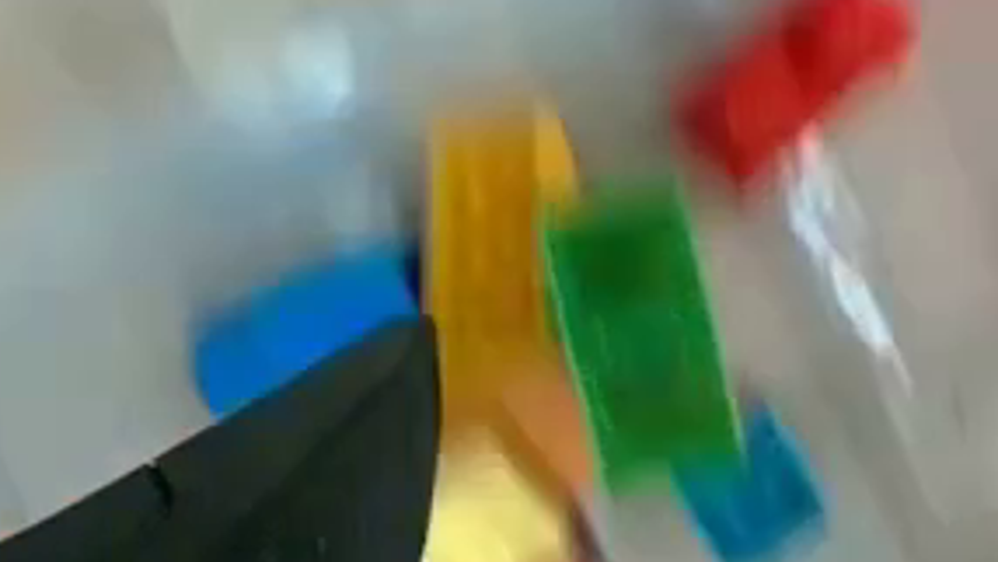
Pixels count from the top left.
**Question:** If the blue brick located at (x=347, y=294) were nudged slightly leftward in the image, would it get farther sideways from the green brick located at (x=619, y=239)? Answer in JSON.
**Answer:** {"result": "yes"}

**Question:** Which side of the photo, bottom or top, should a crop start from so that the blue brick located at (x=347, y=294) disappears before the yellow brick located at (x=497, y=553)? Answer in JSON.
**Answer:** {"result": "top"}

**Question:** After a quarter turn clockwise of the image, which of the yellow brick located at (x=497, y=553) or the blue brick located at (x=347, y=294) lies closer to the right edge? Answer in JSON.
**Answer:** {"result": "the blue brick"}

